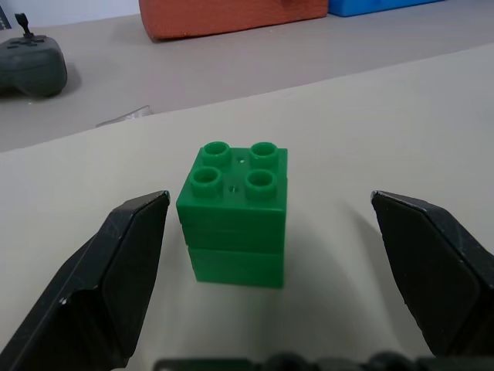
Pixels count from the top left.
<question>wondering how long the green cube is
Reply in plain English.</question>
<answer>Judging from the image, the green cube is about 4.6 cm long.</answer>
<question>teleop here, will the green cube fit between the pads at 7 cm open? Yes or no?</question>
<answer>yes</answer>
